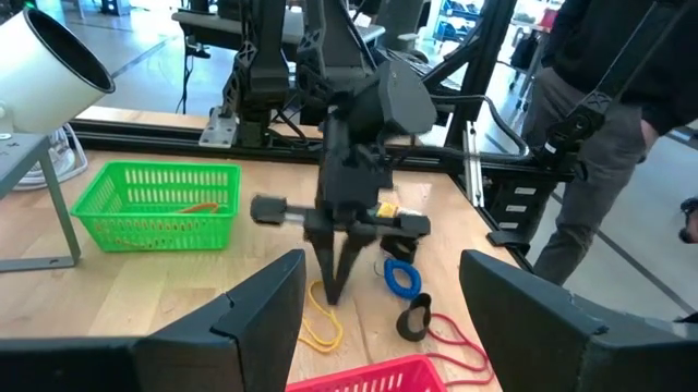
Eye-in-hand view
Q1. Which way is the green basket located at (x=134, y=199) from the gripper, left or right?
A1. left

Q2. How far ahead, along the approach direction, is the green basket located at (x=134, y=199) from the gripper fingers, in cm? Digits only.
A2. 31.4

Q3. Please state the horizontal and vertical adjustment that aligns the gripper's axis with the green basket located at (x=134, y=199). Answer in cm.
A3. left: 28.3, down: 9.4

